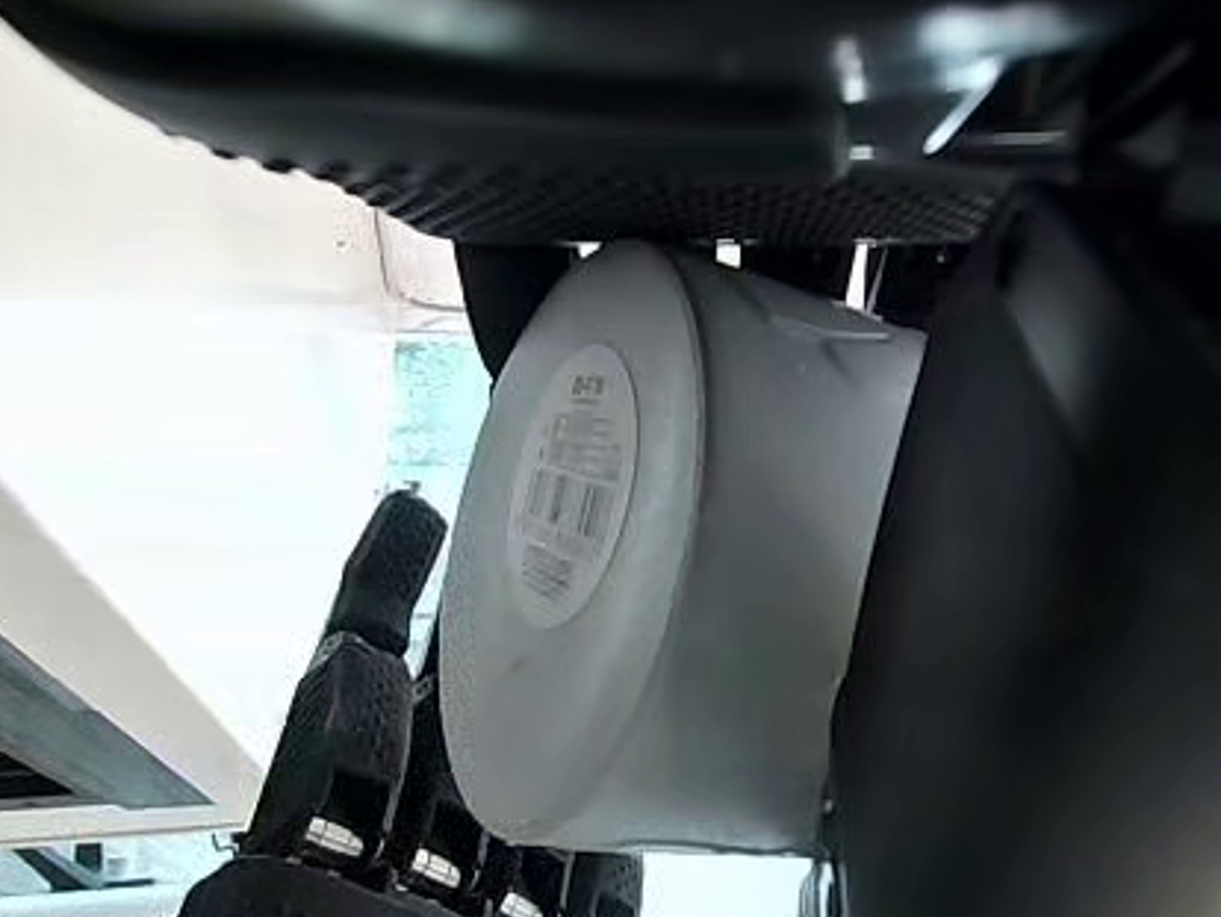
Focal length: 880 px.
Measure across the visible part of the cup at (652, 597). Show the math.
True size: about 5.9 cm
Edge pixels: (597, 851), (724, 269)
Apparent size = sqrt((724 - 597)^2 + (851 - 269)^2) = 596 px
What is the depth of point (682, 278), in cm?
8.6
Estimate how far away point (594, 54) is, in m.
0.05
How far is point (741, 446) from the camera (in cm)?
7.9
